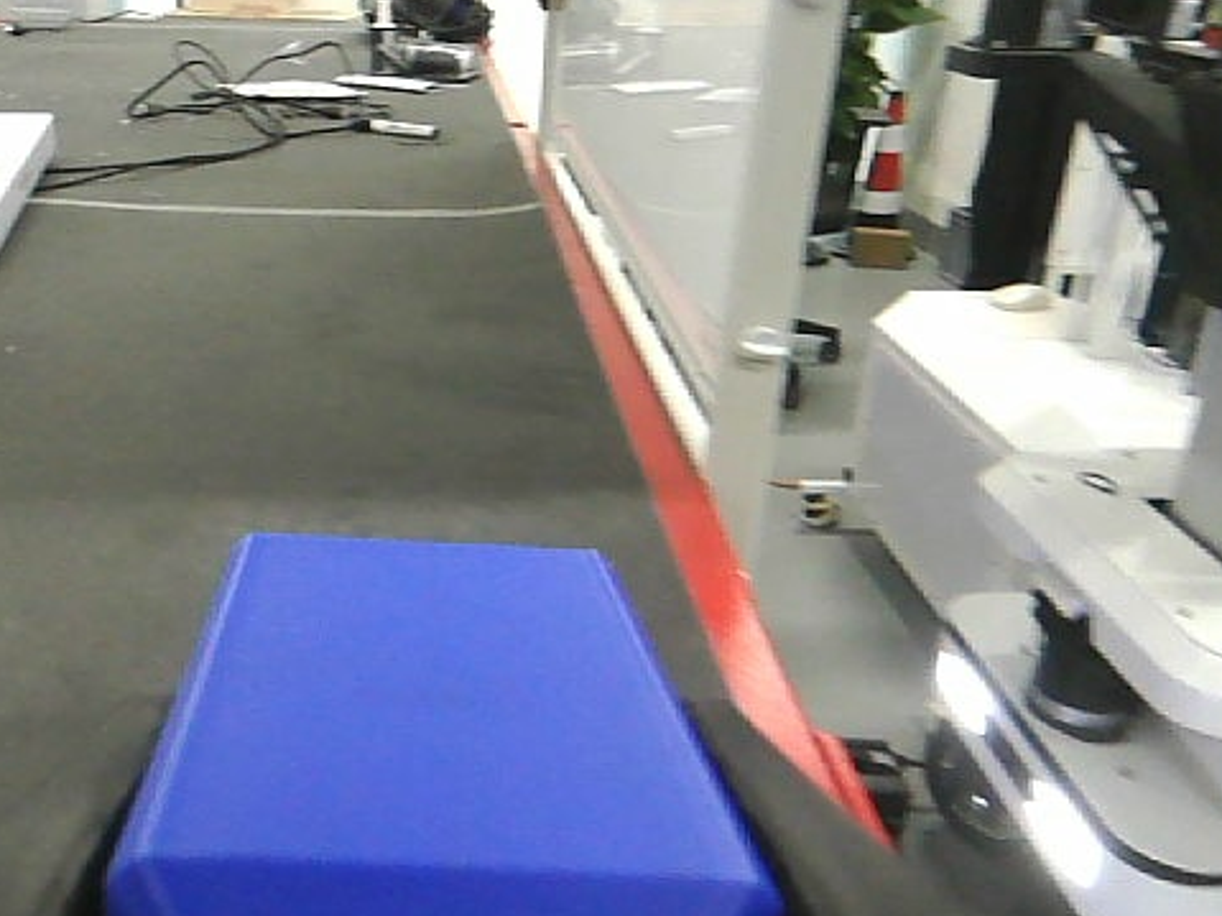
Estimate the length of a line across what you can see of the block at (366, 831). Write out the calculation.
Actual size ≈ 4.5 cm
Edges: (126, 831), (746, 831)
Apparent size = 746 - 126 = 620 px
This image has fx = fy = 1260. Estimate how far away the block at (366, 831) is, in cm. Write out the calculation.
Distance from the camera = focal length * actual size / apparent size = 1260 * 4.5 / 620 = 9.1 cm
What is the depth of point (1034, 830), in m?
1.314
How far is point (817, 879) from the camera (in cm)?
8.9
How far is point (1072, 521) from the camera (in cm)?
131.2
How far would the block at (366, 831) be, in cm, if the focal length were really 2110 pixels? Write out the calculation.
Distance from the camera = focal length * actual size / apparent size = 2110 * 4.5 / 620 = 15.3 cm
